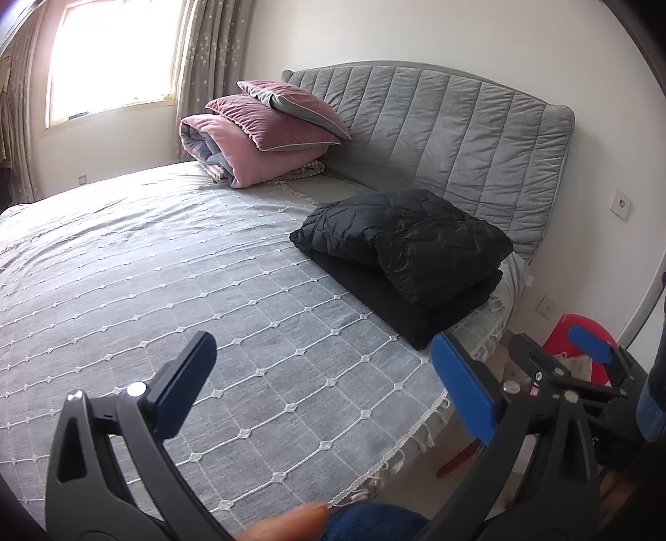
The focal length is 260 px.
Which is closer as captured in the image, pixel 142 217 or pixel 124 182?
pixel 142 217

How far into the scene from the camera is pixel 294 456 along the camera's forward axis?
236 mm

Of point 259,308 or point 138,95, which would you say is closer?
point 259,308

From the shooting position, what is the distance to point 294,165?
3.491 ft

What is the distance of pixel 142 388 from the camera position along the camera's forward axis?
6.6cm

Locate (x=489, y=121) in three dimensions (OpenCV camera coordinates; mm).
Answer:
(611, -528, 682)

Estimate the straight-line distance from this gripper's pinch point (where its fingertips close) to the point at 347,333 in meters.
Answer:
0.301

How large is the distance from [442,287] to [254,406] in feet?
0.996

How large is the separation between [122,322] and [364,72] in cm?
139.7

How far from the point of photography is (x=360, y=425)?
0.913 feet

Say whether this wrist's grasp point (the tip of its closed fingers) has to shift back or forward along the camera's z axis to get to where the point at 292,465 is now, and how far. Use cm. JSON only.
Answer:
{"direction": "forward", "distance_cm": 9.5}

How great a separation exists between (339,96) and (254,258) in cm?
107.9

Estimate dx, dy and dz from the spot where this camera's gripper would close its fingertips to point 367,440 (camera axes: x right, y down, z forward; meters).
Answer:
(0.055, 0.182, 0.129)

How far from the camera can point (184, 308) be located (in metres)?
0.414

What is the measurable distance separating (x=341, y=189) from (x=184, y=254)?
0.718 meters

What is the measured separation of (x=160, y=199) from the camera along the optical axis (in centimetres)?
83.7

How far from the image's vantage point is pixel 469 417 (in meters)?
0.074

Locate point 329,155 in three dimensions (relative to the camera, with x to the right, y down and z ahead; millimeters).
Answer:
(36, -565, 1233)

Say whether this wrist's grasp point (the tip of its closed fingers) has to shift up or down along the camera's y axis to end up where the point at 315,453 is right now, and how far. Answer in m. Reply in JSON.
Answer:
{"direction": "down", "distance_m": 0.187}

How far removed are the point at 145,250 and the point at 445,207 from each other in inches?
29.13

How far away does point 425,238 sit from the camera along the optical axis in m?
0.385

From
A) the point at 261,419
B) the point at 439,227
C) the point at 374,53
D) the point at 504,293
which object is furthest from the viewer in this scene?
the point at 374,53

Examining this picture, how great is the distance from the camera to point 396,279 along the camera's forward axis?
36.9 centimetres

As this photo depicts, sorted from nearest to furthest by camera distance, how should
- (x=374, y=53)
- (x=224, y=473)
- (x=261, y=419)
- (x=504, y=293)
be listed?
(x=224, y=473) → (x=261, y=419) → (x=504, y=293) → (x=374, y=53)

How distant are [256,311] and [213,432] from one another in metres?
0.228

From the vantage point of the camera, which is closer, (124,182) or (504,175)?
(504,175)

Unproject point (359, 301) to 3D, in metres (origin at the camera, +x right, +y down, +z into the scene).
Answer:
(0.071, 0.071, 0.495)
